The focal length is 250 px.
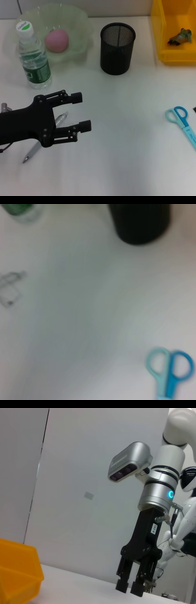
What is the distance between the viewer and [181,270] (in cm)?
32.5

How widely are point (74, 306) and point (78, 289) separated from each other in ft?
0.086

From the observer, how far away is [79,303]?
34.9 cm

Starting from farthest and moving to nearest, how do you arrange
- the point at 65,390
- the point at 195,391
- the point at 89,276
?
the point at 89,276 > the point at 65,390 > the point at 195,391

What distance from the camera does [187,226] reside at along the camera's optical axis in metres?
0.343

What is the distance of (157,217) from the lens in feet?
1.011

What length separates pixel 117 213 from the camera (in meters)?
0.305

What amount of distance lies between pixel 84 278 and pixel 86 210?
0.119m

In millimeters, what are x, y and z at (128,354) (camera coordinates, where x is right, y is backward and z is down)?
(38, -308, 65)

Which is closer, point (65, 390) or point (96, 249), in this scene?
point (65, 390)

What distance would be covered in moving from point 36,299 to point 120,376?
0.167 metres

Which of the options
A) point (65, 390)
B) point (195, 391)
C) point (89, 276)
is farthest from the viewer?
point (89, 276)

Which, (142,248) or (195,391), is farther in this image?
(142,248)

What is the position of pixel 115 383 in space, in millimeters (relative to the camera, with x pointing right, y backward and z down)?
(21, -301, 99)

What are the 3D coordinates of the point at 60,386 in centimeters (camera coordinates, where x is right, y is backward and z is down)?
(-4.8, -31.8, 10.8)

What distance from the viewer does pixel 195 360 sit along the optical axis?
0.939ft

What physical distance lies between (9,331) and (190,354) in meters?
0.250

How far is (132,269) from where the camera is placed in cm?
34.4

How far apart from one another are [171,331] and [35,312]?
19.3 centimetres

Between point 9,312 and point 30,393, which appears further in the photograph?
point 9,312

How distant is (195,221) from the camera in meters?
0.342

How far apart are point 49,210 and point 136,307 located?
0.233 meters

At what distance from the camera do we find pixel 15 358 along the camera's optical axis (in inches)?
13.66
